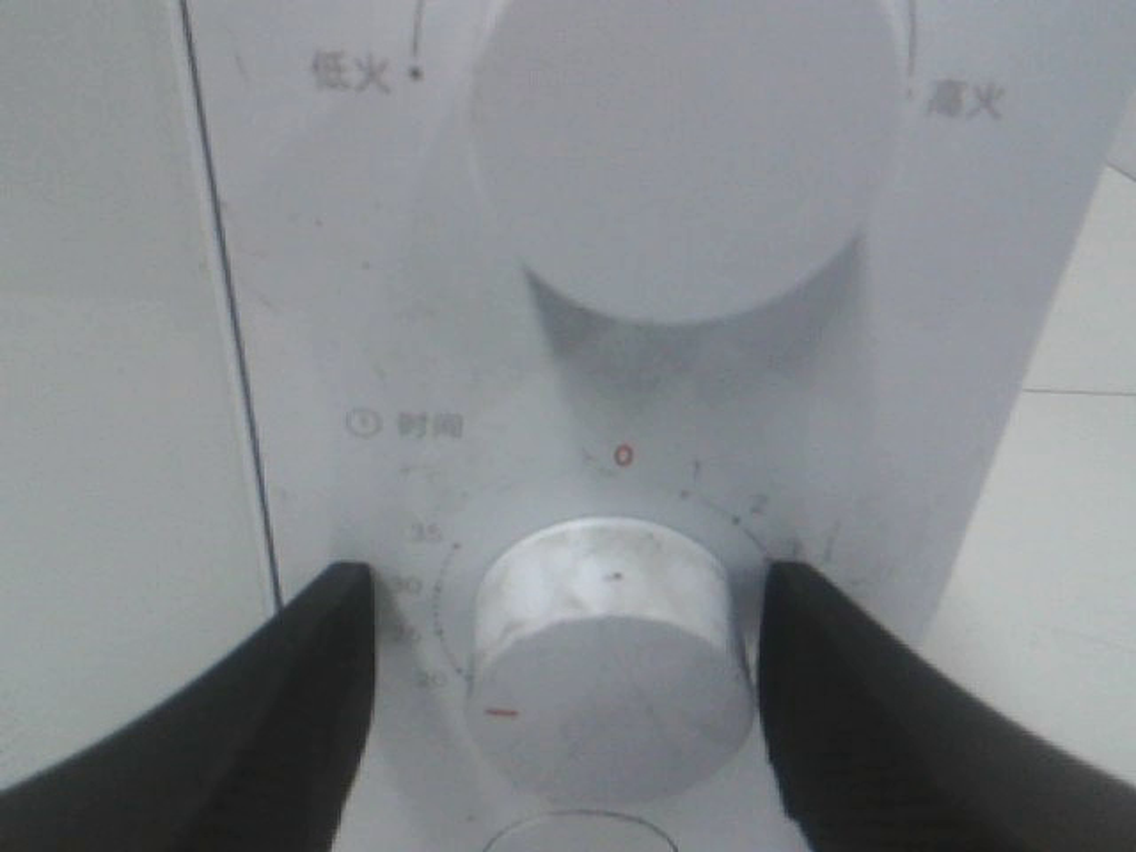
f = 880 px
<question>Looking at the timer knob, how wide is it?</question>
<answer>approx. 0.034 meters</answer>
<question>Give me the range from the camera to the timer knob.</question>
<answer>approx. 0.106 meters</answer>
